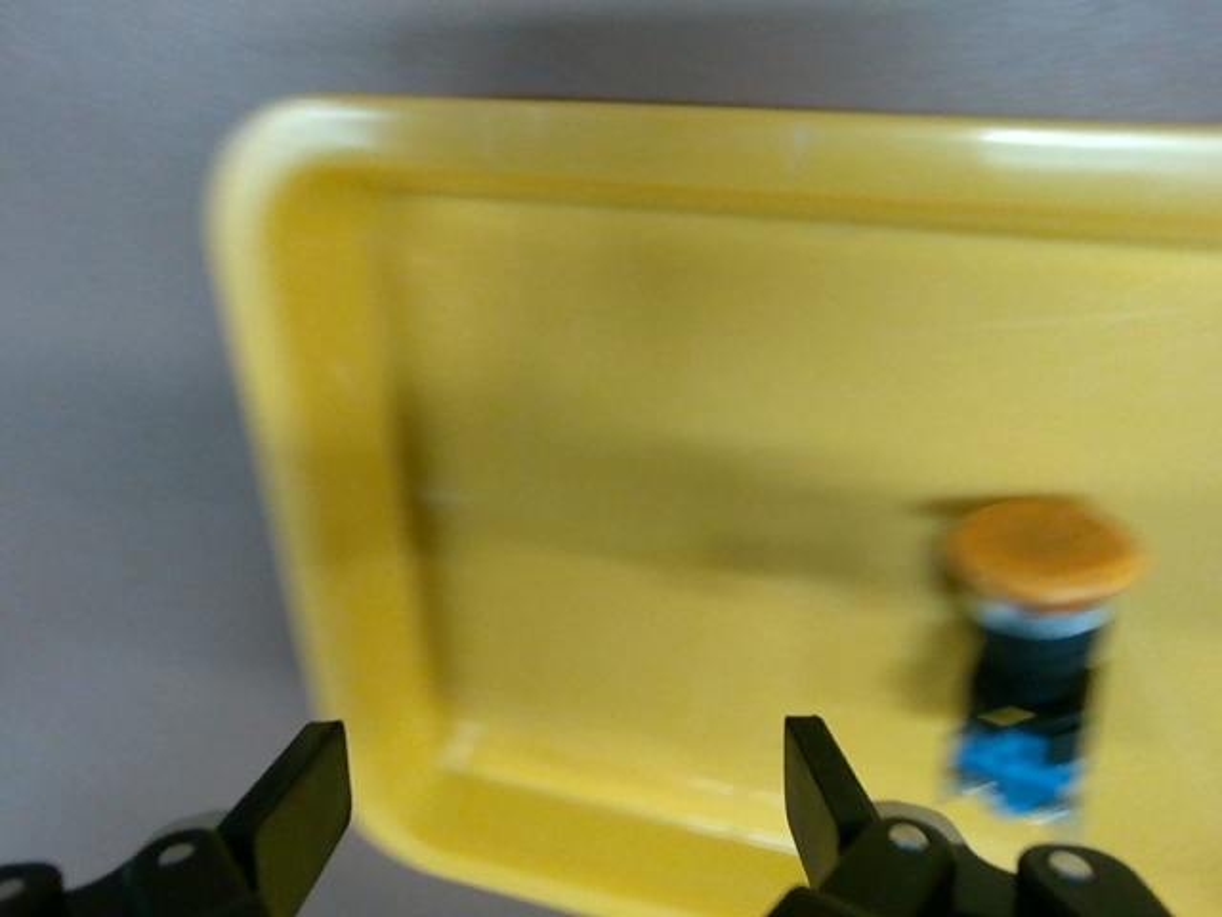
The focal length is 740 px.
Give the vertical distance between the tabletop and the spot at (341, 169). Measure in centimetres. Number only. 2.3
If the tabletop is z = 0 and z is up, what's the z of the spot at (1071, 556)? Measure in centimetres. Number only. 2.2
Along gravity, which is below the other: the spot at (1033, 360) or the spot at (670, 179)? spot at (1033, 360)
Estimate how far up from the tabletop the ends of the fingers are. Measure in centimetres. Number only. 6.8
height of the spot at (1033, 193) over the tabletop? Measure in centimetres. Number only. 1.7
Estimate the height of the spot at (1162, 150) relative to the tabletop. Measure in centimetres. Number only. 1.9
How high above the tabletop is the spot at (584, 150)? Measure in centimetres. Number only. 2.2
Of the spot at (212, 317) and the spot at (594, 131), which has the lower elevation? spot at (212, 317)
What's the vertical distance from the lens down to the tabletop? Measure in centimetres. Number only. 17.8
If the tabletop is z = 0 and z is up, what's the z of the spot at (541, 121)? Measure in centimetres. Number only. 2.2
